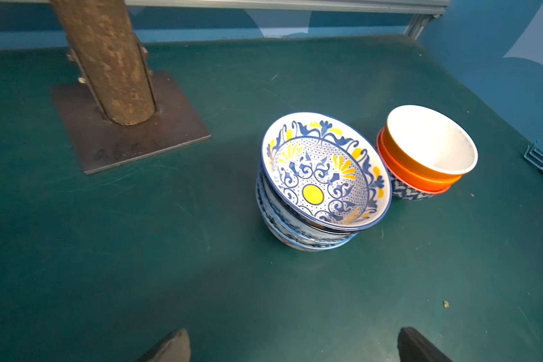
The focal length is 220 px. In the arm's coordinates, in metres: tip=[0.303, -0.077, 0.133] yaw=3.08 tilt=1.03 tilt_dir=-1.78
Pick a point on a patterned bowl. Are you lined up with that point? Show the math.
Patterned bowl: pixel (323, 174)
Going straight down, the gripper lands at: (263, 338)
Gap right in the image ≈ 0.046 m
Gap up in the image ≈ 0.141 m
Image right, in the arm's axes = (cos(yaw), sin(yaw)) = (cos(3.08), sin(3.08)) = (-0.998, 0.062)
Image up, in the arm's axes = (-sin(yaw), cos(yaw)) = (-0.062, -0.998)
Move = gap right · image right + gap up · image up = 0.046 · (-0.998, 0.062) + 0.141 · (-0.062, -0.998) = (-0.055, -0.138) m
Target = tip + move = (0.303, -0.077) + (-0.055, -0.138) = (0.248, -0.215) m
Length of the move = √((-0.055)² + (-0.138)²) = 0.149 m
Lined up (within 0.02 m)? 0.149 ≥ 0.02, so no
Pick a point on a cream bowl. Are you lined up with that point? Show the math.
Cream bowl: pixel (430, 140)
Going straight down, the gripper lands at: (263, 338)
Gap right in the image ≈ 0.204 m
Gap up in the image ≈ 0.218 m
Image right, in the arm's axes = (cos(yaw), sin(yaw)) = (cos(3.08), sin(3.08)) = (-0.998, 0.062)
Image up, in the arm's axes = (-sin(yaw), cos(yaw)) = (-0.062, -0.998)
Move = gap right · image right + gap up · image up = 0.204 · (-0.998, 0.062) + 0.218 · (-0.062, -0.998) = (-0.217, -0.205) m
Target = tip + move = (0.303, -0.077) + (-0.217, -0.205) = (0.086, -0.282) m
Length of the move = √((-0.217)² + (-0.205)²) = 0.299 m
Lined up (within 0.02 m)? 0.299 ≥ 0.02, so no
